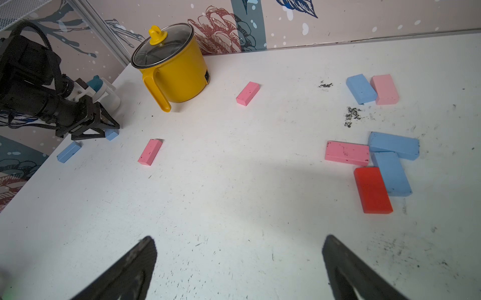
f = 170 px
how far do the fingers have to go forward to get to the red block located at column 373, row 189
12.9cm
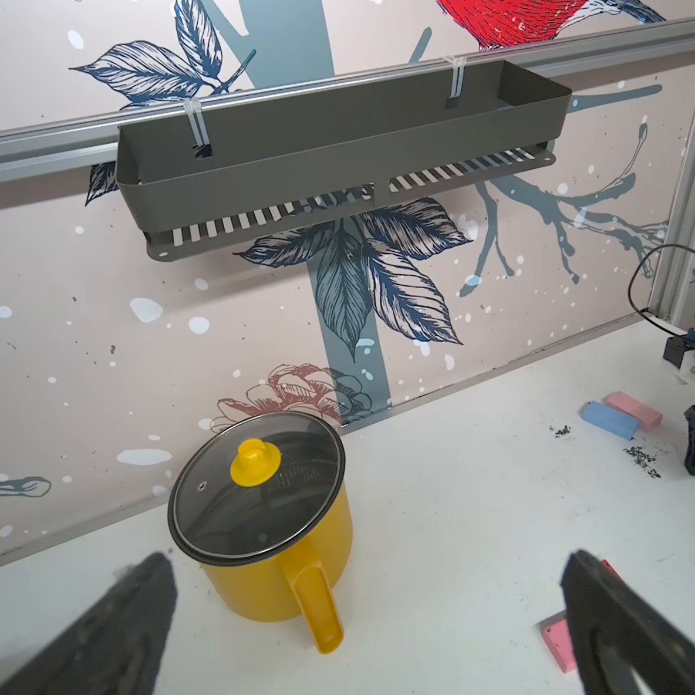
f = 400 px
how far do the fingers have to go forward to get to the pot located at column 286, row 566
14.6cm
